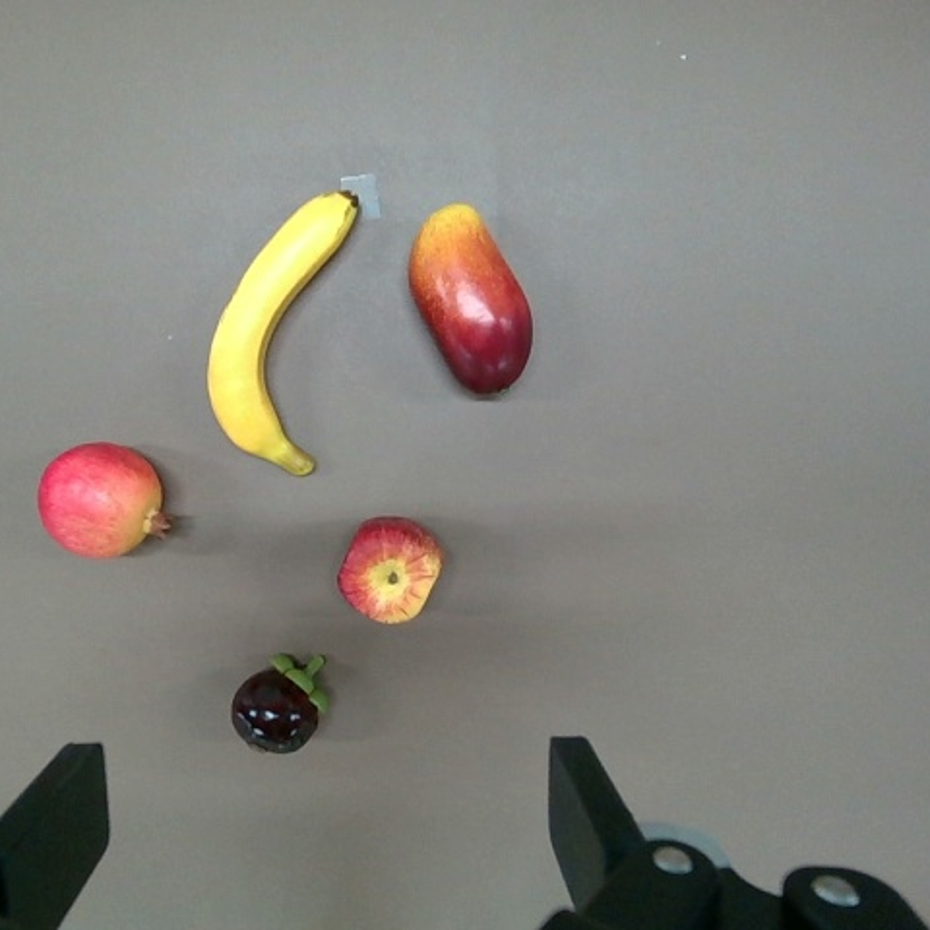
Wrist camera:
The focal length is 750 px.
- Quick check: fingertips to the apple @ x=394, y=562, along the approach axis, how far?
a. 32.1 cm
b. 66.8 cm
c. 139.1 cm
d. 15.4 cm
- a
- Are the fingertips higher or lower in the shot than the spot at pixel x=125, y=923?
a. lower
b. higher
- b
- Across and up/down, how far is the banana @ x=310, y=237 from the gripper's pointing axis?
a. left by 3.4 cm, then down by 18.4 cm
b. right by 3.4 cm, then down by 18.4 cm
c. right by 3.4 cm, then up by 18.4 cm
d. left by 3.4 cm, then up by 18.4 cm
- d
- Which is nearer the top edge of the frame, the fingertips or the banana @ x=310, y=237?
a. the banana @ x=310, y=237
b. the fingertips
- a
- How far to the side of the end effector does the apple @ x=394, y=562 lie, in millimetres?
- Right by 19 mm
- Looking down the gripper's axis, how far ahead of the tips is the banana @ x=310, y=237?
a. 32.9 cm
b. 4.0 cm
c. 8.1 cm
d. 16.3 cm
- a
